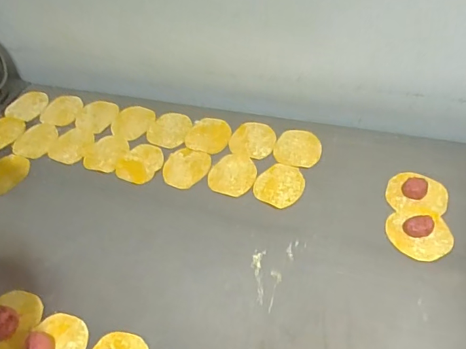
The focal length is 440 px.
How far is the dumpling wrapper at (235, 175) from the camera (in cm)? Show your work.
Endpoints: (207, 175), (257, 175)
Physical size ~ 8.0 cm
Size in pixels = 257 - 207 = 50 px
Distance = focal length * physical size / size in pixels = 440 * 8.0 / 50 = 70.4 cm
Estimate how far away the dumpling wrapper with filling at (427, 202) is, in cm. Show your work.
Endpoints: (385, 189), (448, 196)
Physical size ~ 9.4 cm
Size in pixels = sqrt((448 - 385)**2 + (196 - 189)**2) = 63 px
Distance = focal length * physical size / size in pixels = 440 * 9.4 / 63 = 65.7 cm
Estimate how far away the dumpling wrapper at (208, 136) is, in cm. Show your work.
Endpoints: (185, 136), (230, 136)
Physical size ~ 8.0 cm
Size in pixels = 230 - 185 = 45 px
Distance = focal length * physical size / size in pixels = 440 * 8.0 / 45 = 78.2 cm
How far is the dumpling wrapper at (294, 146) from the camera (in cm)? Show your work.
Endpoints: (272, 150), (322, 150)
Physical size ~ 8.3 cm
Size in pixels = 322 - 272 = 50 px
Distance = focal length * physical size / size in pixels = 440 * 8.3 / 50 = 73.0 cm
